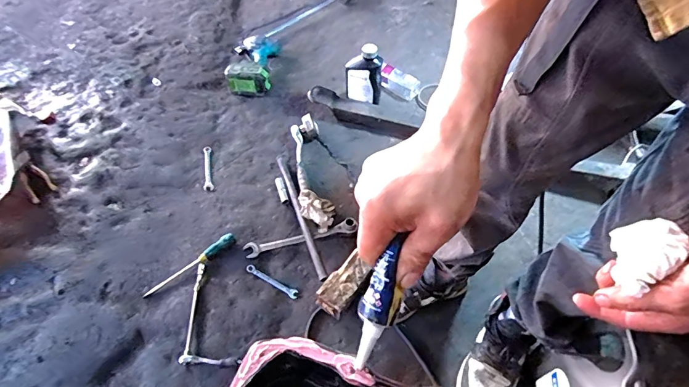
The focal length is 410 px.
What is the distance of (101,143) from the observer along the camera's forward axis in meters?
1.22

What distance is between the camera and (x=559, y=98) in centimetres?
46.0

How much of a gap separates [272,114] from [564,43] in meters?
1.04

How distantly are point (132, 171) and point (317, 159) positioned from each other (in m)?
0.52

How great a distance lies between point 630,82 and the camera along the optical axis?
425 millimetres

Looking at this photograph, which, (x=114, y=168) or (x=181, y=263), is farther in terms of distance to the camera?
(x=114, y=168)

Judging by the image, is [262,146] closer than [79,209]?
No

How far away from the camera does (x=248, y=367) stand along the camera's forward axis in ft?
1.08

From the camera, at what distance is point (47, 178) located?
112.8cm

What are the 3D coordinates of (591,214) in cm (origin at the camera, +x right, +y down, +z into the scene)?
(65.7, 5.5, 109.8)

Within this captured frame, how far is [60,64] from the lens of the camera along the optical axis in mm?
1432

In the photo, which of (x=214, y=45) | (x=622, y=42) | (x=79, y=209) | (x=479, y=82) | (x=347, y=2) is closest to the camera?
(x=479, y=82)

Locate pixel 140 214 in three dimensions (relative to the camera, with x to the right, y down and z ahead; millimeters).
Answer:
(-538, 54, 1091)

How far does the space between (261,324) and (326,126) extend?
25.95 inches

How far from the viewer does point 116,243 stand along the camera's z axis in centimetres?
102.5

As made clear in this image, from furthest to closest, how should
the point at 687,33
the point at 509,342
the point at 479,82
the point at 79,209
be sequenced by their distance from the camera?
the point at 79,209
the point at 509,342
the point at 687,33
the point at 479,82

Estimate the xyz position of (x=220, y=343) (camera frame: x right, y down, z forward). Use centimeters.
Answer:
(-26.6, 32.3, 89.0)

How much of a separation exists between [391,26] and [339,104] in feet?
1.91

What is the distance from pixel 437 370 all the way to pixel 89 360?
738 mm

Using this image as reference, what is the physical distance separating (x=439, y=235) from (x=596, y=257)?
439 mm

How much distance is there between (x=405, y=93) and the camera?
1.41 m

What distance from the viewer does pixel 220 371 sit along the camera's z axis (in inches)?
33.44

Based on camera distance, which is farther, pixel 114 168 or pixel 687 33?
pixel 114 168
